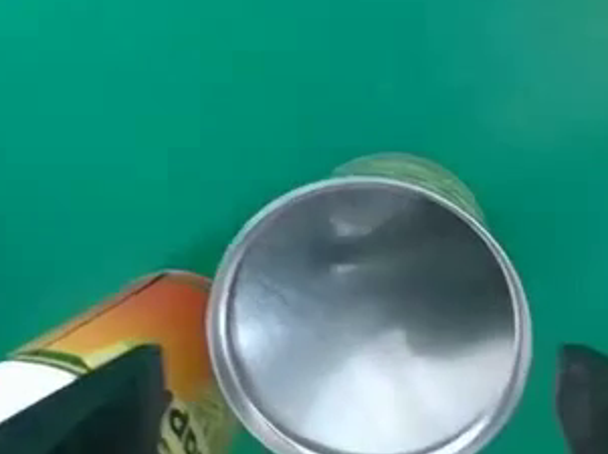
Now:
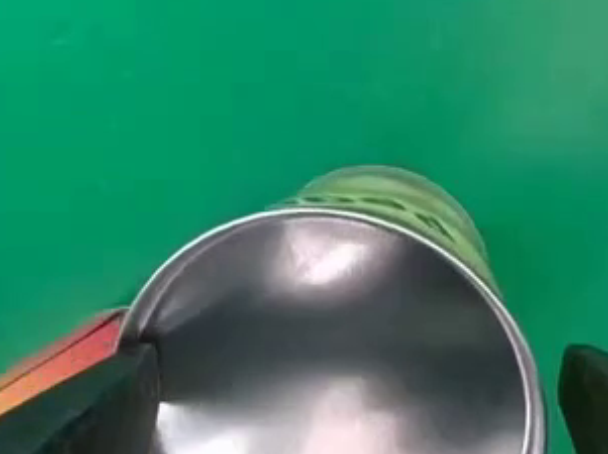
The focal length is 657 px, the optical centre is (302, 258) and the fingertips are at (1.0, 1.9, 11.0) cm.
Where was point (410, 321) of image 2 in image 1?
[431, 262]
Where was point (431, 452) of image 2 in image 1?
[445, 357]
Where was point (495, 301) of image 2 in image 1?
[496, 247]
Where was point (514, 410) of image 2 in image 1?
[506, 320]
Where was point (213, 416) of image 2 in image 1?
[279, 335]
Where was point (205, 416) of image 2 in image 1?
[273, 335]
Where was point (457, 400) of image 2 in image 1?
[465, 317]
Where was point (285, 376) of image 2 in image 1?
[335, 305]
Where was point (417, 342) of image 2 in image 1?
[436, 277]
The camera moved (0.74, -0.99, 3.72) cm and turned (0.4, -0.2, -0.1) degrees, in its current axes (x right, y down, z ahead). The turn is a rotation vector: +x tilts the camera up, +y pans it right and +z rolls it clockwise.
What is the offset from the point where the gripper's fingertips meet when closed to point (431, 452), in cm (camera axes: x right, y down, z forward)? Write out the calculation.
Same point in image 1: (445, 357)
Lens distortion: small
Corrected for the turn = (445, 357) rotated by (-0.4, 0.2, 0.1) degrees = (447, 362)
Shift in y = 362 - 452 = -90 px
Pixels from centre = 362 - 258 = 104 px
Depth = (focal length · move down - pixels from centre · move ahead) / shift = (657 · (-0.99) - 104 · 3.72) / (-90) = (-650.43 - 386.88) / (-90) = -1037.31 / (-90) = 11.5 cm
Right of the camera = (x - centre x) · depth / focal length = (431 - 302) · 11.5 / 657 = 2.3 cm
Down from the camera = (y - centre y) · depth / focal length = (452 - 258) · 11.5 / 657 = 3.4 cm
Offset = (right, down, depth) - fingertips = (2.3, 3.4, 11.5) - (1.0, 1.9, 11.0) = (1.3, 1.5, 0.5) cm
Would closing now pinch that exact spot? maybe
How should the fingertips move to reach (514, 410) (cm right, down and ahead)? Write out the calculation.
Same point in image 1: (506, 320)
Lens distortion: small
Corrected for the turn = (506, 320) rotated by (-0.4, 0.2, 0.1) degrees = (509, 325)
Shift in y = 325 - 410 = -85 px
Pixels from centre = 325 - 258 = 67 px
Depth = (focal length · move down - pixels from centre · move ahead) / shift = (657 · (-0.99) - 67 · 3.72) / (-85) = (-650.43 - 249.24) / (-85) = -899.67 / (-85) = 10.6 cm
Right of the camera = (x - centre x) · depth / focal length = (514 - 302) · 10.6 / 657 = 3.4 cm
Down from the camera = (y - centre y) · depth / focal length = (410 - 258) · 10.6 / 657 = 2.5 cm
Offset = (right, down, depth) - fingertips = (3.4, 2.5, 10.6) - (1.0, 1.9, 11.0) = (2.4, 0.6, -0.4) cm
Would closing now pinch that exact spot? maybe
